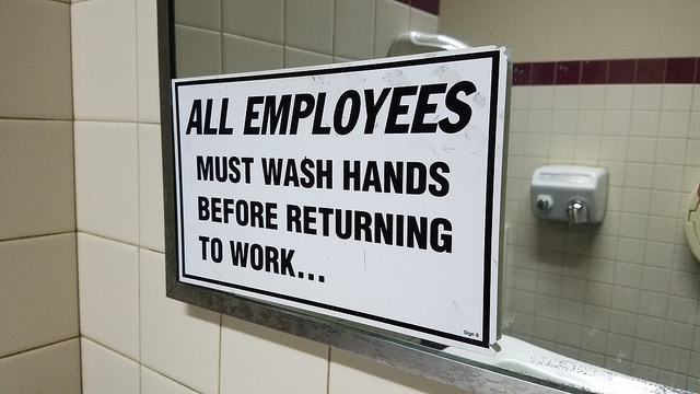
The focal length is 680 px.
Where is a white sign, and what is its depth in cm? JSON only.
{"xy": [350, 188], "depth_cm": 45.8}
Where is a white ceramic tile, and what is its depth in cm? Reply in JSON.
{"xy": [109, 293], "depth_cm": 65.8}
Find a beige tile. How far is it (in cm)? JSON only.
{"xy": [151, 188], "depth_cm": 60.2}
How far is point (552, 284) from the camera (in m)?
0.865
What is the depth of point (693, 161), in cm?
82.1
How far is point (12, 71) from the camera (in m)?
0.618
